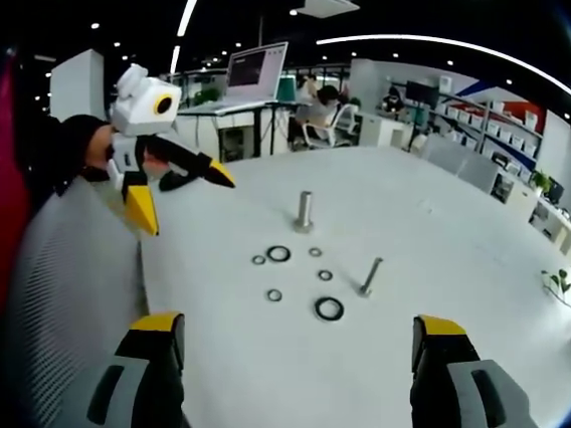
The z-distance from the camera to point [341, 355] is 17 cm.
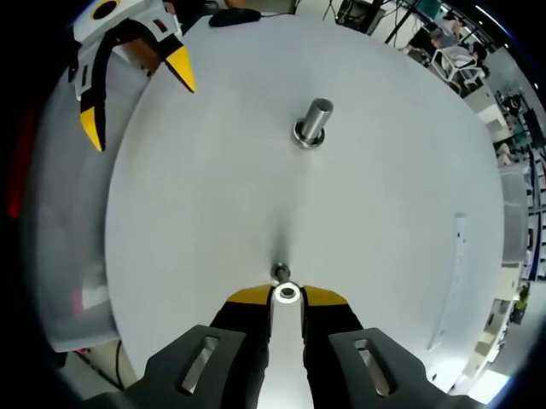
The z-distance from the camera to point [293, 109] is 20 cm.
